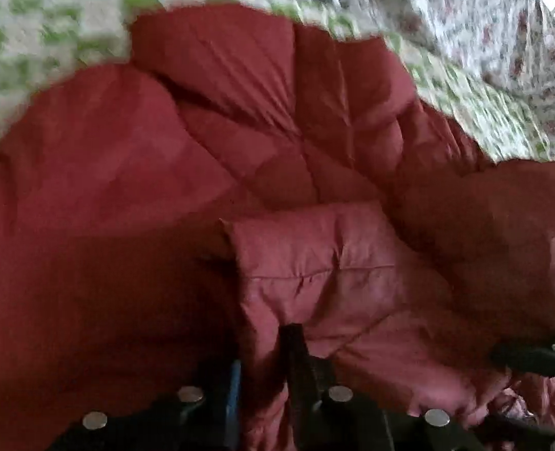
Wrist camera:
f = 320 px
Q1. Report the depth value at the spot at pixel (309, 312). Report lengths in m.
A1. 0.133 metres

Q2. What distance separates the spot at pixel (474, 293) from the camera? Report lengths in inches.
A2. 6.5 inches

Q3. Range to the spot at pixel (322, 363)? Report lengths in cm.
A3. 9.3 centimetres

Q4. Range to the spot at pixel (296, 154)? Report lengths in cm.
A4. 22.0 centimetres

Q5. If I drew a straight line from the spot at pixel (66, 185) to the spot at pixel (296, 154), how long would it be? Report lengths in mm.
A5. 150 millimetres

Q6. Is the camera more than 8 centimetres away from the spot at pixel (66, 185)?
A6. yes

